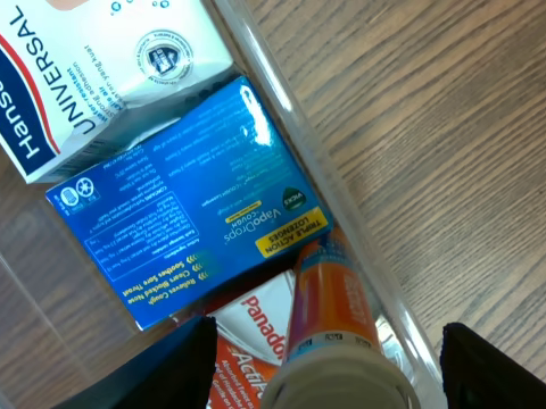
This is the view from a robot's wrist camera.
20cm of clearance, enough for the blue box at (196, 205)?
yep
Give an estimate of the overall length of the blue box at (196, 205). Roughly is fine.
11cm
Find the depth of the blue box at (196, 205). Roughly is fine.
17cm
